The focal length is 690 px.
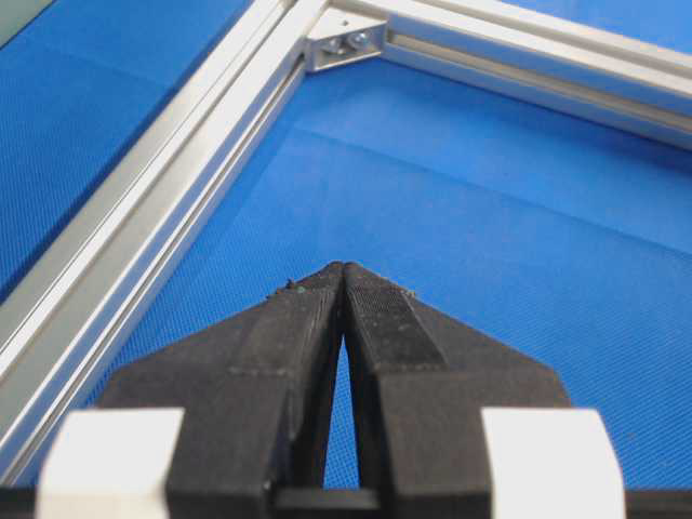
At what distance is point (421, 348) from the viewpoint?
3.49 inches

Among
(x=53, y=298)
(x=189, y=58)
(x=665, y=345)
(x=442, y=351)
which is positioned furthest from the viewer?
(x=189, y=58)

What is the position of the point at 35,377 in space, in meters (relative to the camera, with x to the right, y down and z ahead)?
(-0.087, 0.036, 0.199)

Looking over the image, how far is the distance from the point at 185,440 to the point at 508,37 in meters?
0.28

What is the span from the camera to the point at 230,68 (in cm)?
28.9

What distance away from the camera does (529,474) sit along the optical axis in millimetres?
64

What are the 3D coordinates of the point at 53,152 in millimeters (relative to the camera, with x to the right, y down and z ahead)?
(-119, -43, 290)

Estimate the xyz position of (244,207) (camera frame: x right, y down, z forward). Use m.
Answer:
(-0.036, -0.019, 0.278)

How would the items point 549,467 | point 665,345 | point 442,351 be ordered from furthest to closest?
point 665,345 > point 442,351 > point 549,467

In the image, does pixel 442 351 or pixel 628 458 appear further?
pixel 628 458

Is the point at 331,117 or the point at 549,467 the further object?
the point at 331,117

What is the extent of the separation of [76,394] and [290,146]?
0.14m

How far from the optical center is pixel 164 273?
0.25 meters

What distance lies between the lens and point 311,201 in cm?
28.1

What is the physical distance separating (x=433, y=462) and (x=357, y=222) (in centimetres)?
21.3

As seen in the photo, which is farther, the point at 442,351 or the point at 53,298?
the point at 53,298

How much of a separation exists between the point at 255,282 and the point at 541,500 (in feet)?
0.65

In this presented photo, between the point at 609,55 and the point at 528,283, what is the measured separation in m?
0.12

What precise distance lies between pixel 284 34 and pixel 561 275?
0.520 ft

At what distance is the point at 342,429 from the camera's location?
0.22 m

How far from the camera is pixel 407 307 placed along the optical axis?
4.36 inches

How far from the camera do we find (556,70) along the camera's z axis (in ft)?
1.00

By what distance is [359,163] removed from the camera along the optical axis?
0.29 metres
